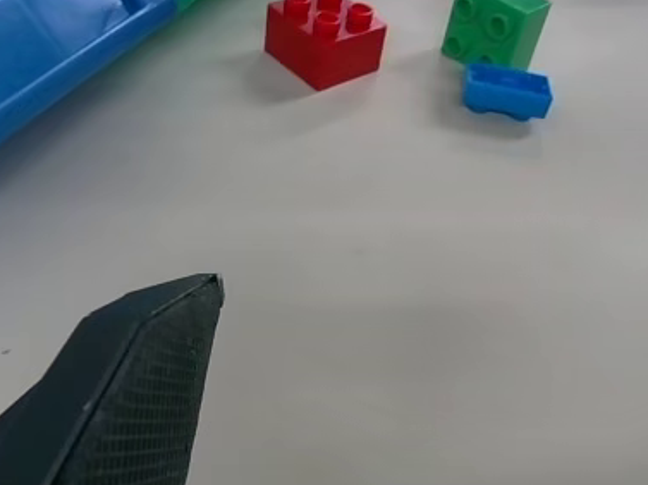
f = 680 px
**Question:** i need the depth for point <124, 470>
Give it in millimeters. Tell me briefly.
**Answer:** Roughly 69 mm from the viewpoint.

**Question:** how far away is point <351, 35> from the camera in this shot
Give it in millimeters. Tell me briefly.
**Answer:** Depth: 232 mm.

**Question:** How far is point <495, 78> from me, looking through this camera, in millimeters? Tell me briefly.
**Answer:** Maybe 237 mm.

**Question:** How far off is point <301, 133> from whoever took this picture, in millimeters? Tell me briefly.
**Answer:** Roughly 219 mm.

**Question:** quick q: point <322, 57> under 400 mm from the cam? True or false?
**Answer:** True

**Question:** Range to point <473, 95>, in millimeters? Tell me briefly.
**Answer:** 233 mm.

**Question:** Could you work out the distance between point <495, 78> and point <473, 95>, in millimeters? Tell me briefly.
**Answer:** Around 12 mm, point to point.

